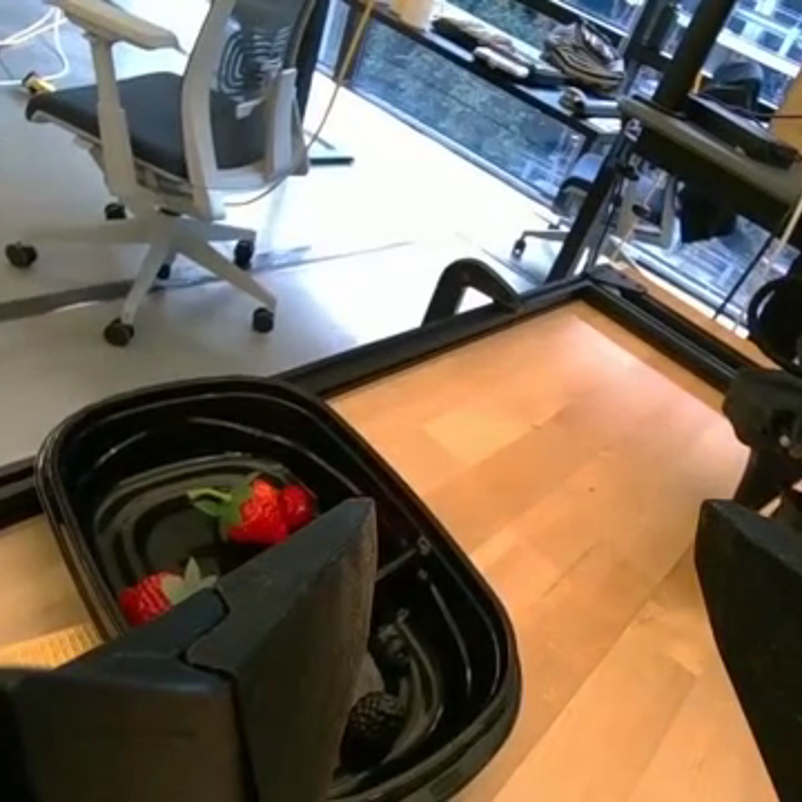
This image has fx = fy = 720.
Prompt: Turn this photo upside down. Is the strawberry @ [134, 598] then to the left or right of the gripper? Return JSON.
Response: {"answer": "right"}

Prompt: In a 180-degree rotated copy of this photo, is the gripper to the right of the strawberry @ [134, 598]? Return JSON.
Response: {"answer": "no"}

